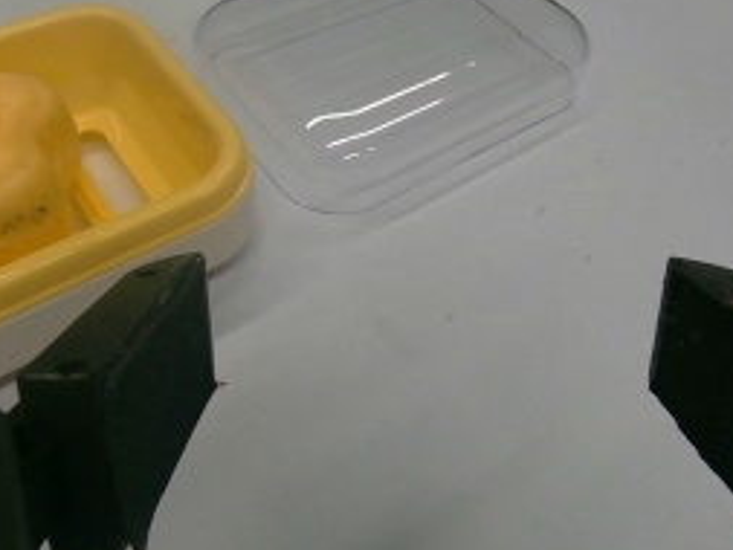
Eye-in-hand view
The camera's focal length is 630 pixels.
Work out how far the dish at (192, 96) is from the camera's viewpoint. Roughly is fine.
170 mm
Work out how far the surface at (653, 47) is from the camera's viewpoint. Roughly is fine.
264 mm
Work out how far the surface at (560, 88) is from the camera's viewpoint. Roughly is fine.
243 mm
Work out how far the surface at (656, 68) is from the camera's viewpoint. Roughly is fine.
255 mm
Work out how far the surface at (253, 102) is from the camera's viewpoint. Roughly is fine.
222 mm
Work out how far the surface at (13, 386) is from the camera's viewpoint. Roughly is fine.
153 mm
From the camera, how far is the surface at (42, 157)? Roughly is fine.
147 mm
